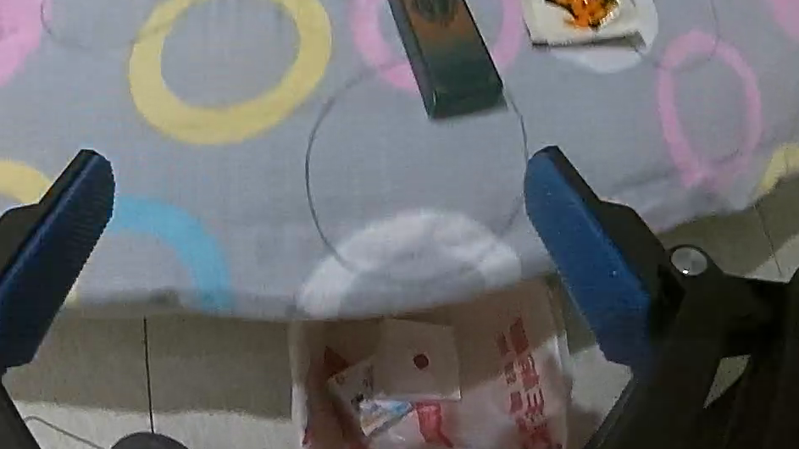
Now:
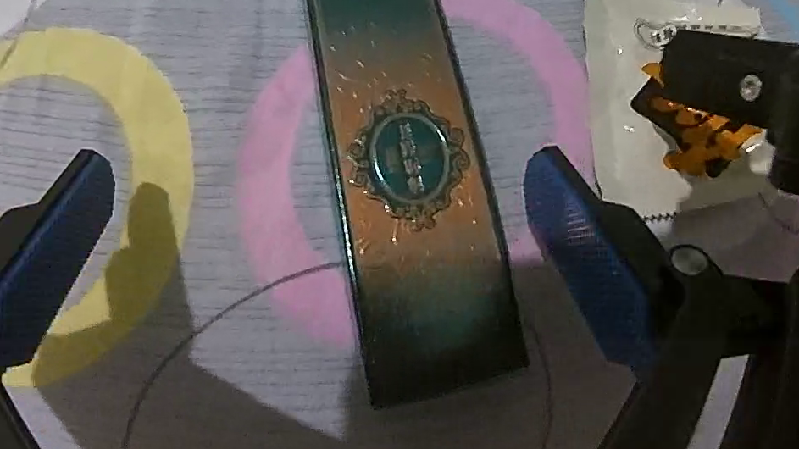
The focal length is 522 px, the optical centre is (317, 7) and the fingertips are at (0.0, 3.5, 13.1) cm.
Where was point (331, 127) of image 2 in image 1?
out of view
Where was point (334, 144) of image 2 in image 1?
out of view
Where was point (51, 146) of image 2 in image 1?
[248, 23]
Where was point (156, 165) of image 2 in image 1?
[309, 27]
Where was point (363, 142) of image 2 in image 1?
out of view
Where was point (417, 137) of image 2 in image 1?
out of view
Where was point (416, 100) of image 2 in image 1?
out of view
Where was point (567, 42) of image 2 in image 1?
out of view
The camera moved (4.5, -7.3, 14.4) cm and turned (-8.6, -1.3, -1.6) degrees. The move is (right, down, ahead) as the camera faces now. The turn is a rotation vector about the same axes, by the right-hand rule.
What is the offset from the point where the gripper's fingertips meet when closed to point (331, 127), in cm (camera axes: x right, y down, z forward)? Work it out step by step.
Match in image 1: out of view, so can't triangulate
Depth ≈ 11.6 cm
Right of the camera = (x - centre x) · depth / focal length = (331 - 317) · 11.6 / 522 = 0.3 cm
Down from the camera = (y - centre y) · depth / focal length = (127 - 7) · 11.6 / 522 = 2.7 cm
Offset = (right, down, depth) - fingertips = (0.3, 2.7, 11.6) - (0.0, 3.5, 13.1) = (0.3, -0.8, -1.5) cm
Is that point where the fingertips would close? maybe
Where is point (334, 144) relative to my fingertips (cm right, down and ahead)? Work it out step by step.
Match in image 1: out of view, so can't triangulate
Depth ≈ 11.4 cm
Right of the camera = (x - centre x) · depth / focal length = (334 - 317) · 11.4 / 522 = 0.4 cm
Down from the camera = (y - centre y) · depth / focal length = (144 - 7) · 11.4 / 522 = 3.0 cm
Offset = (right, down, depth) - fingertips = (0.4, 3.0, 11.4) - (0.0, 3.5, 13.1) = (0.4, -0.5, -1.7) cm
Is that point where the fingertips would close? yes
